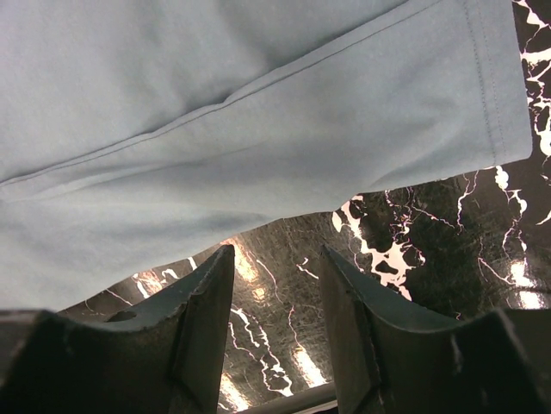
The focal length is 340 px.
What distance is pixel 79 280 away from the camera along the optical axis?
0.271 metres

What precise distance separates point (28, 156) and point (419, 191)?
283mm

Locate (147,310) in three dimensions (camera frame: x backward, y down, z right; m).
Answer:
(-0.080, 0.024, -0.031)

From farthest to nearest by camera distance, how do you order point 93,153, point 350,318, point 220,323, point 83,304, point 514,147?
point 83,304, point 93,153, point 514,147, point 220,323, point 350,318

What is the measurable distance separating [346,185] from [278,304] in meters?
0.118

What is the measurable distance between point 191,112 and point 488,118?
0.189 m

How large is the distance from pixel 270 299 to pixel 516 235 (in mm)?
191

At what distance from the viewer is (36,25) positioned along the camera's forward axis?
0.214 meters

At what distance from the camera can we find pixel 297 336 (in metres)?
0.287

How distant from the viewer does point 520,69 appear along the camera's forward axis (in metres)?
0.204

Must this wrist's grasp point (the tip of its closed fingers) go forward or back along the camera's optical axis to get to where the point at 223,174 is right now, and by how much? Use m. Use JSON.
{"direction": "forward", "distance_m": 0.085}

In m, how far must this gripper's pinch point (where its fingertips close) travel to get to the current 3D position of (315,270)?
0.122

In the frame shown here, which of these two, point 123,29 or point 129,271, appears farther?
point 129,271

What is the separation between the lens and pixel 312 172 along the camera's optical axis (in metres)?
0.228

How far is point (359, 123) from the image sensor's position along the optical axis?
0.220 m

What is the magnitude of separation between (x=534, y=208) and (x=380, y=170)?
11.8 cm

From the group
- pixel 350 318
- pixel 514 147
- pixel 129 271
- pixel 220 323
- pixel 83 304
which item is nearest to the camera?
pixel 350 318

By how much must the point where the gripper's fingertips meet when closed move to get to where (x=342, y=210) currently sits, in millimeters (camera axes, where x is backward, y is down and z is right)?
(-97, -19, 48)

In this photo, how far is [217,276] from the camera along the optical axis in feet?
0.361

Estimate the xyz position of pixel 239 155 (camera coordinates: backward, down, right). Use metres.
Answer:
(-0.229, -0.037, -0.027)

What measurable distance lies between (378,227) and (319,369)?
0.469 feet

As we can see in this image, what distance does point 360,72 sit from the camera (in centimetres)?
21.1

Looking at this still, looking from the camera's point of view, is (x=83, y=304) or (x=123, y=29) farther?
(x=83, y=304)

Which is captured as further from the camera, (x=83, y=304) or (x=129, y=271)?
(x=83, y=304)

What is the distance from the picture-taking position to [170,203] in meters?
0.244

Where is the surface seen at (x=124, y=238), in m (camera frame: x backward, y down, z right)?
(-0.257, 0.021, -0.118)

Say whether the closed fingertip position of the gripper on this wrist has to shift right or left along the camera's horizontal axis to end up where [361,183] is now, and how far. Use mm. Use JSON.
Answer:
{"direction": "right", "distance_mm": 55}
